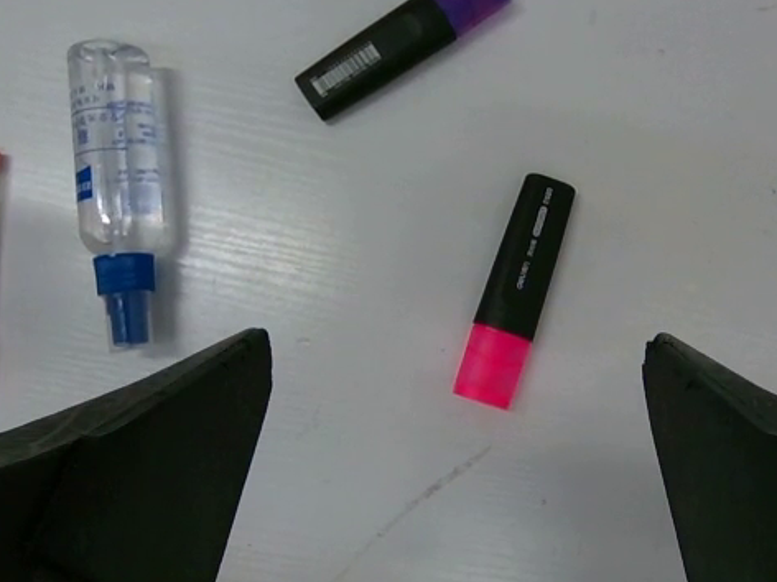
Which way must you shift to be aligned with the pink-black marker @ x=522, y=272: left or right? Right.
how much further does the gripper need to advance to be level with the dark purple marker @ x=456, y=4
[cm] 19.5 cm.
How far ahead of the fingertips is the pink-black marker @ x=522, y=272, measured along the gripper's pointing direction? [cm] 9.8 cm.
